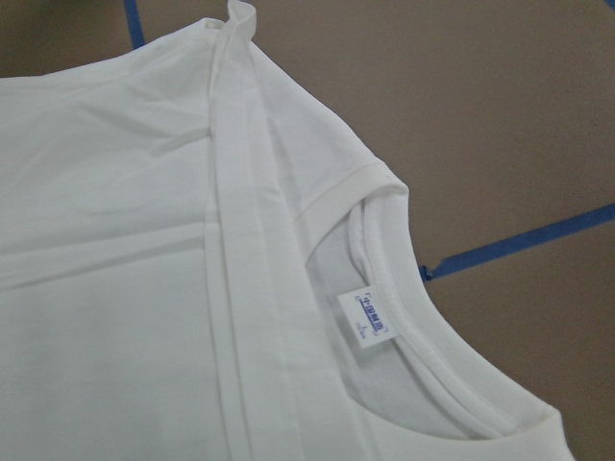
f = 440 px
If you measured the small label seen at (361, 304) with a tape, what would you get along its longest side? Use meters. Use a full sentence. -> In real life, the small label seen at (361, 304) is about 0.030 m long.
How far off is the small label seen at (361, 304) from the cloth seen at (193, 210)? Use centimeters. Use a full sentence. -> The distance separating the cloth seen at (193, 210) and the small label seen at (361, 304) is roughly 11.9 cm.
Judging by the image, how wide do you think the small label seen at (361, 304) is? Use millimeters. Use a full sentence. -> The small label seen at (361, 304) is roughly 20 mm across.
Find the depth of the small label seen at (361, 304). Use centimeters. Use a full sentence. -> The camera is separated from the small label seen at (361, 304) by 24.0 cm.
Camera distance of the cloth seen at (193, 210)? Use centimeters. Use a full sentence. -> The cloth seen at (193, 210) has a depth from the camera of 27.6 cm.
